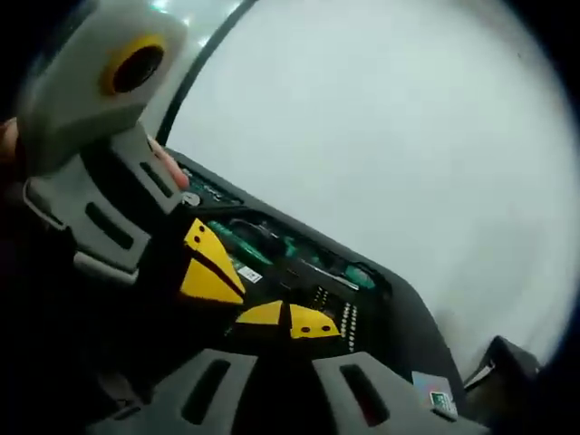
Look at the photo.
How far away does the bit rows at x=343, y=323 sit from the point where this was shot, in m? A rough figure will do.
0.16
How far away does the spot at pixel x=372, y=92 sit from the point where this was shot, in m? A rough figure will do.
0.49
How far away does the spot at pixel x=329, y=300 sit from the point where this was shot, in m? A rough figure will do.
0.19
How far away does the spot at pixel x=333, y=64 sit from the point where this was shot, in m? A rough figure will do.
0.51
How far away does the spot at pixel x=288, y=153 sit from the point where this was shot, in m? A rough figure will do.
0.60
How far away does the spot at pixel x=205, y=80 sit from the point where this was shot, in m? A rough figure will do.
0.69
